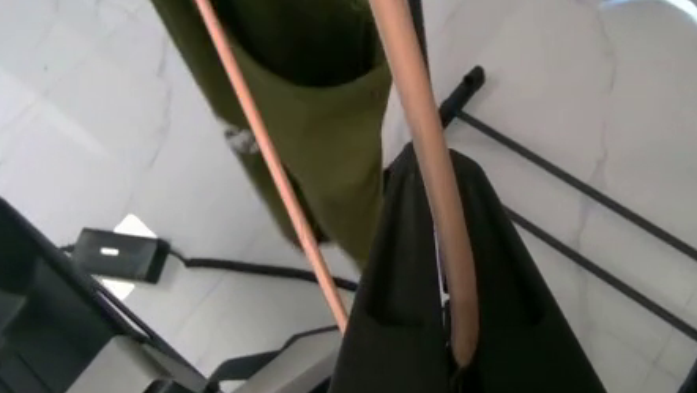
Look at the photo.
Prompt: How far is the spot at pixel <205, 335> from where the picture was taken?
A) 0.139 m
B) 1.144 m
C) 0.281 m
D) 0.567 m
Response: B)

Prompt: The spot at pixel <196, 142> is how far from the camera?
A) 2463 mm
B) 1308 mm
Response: B)

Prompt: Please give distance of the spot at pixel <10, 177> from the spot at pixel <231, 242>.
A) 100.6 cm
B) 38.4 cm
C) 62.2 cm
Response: C)

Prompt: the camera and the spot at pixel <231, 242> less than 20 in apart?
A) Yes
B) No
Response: B)

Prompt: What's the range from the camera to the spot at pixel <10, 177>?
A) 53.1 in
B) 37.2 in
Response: A)

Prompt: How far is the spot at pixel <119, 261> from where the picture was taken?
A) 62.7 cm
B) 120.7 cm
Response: B)

